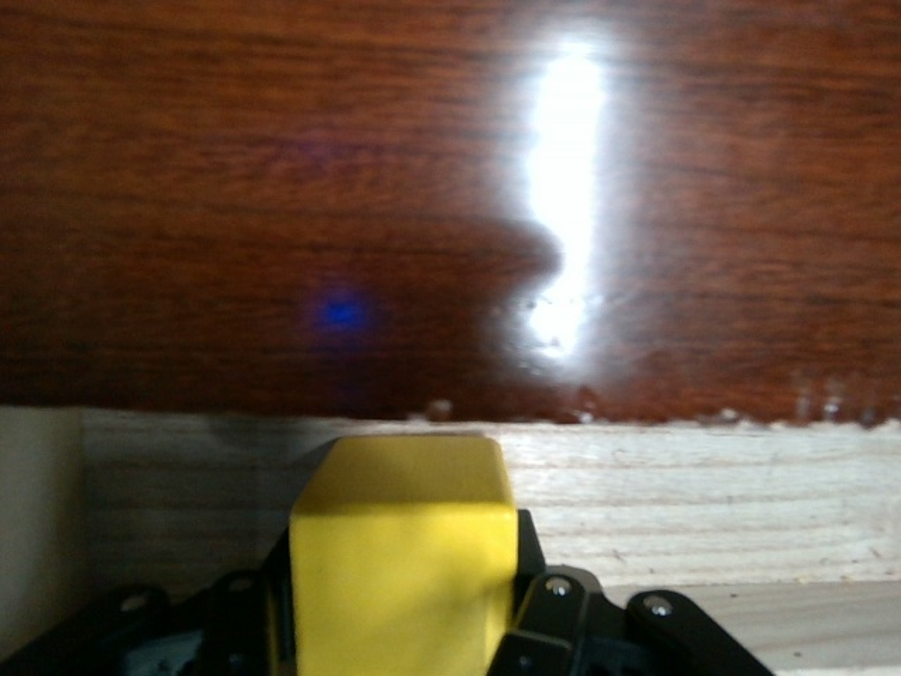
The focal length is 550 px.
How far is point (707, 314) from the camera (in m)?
0.078
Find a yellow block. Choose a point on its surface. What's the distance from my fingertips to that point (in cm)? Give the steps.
Where the fingertips would meet: at (418, 538), depth ~ 16.4 cm
Yellow block: at (404, 520), depth ~ 11.4 cm
Ahead = object depth - fingertip depth = 11.4 - 16.4 = -5.0 cm
Right of the fingertips ~ 0.1 cm
Down from the fingertips ~ -2.2 cm
Distance = sqrt(ahead**2 + right**2 + down**2) = sqrt((-5.0)**2 + 0.1**2 + (-2.2)**2) = 5.5 cm
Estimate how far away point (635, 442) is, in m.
0.176
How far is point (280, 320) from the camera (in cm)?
7.1
